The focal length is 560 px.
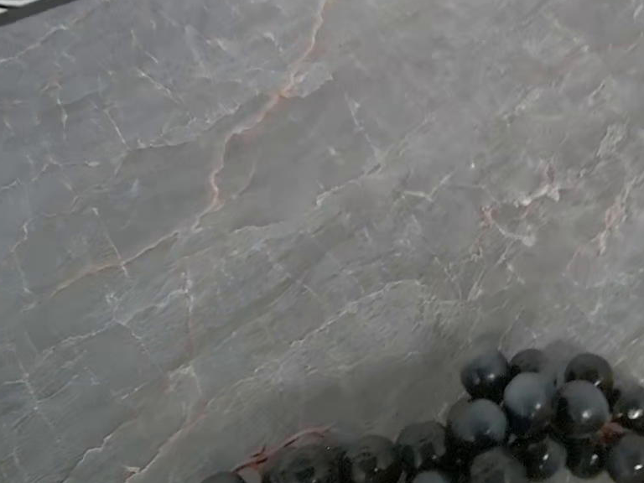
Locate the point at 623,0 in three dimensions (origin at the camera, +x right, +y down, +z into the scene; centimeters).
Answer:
(15.9, -12.3, 27.9)

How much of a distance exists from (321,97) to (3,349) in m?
0.177

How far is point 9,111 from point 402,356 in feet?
0.836

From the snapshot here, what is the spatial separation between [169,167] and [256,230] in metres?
0.060

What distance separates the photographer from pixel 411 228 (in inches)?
10.23

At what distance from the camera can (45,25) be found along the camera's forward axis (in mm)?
398

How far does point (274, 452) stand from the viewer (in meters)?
0.235

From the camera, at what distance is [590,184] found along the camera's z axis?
238 mm

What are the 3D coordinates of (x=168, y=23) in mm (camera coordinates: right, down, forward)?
(-76, -112, 370)

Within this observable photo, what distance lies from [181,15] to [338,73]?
0.105 m

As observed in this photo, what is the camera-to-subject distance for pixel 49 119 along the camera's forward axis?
0.361 metres

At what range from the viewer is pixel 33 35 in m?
0.397

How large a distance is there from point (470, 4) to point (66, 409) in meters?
0.264

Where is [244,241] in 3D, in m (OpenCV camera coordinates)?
(-0.031, 0.001, 0.286)

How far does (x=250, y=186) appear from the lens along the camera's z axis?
300 mm

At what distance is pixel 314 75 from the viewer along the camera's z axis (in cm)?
32.0

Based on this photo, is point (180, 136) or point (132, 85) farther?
point (132, 85)

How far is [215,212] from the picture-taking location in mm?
300

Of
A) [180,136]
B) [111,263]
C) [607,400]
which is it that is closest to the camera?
[607,400]

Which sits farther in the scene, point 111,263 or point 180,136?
point 180,136

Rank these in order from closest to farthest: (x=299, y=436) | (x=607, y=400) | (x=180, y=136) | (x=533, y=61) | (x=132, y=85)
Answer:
(x=607, y=400), (x=299, y=436), (x=533, y=61), (x=180, y=136), (x=132, y=85)

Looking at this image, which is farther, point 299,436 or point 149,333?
point 149,333

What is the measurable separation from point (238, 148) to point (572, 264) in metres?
0.174
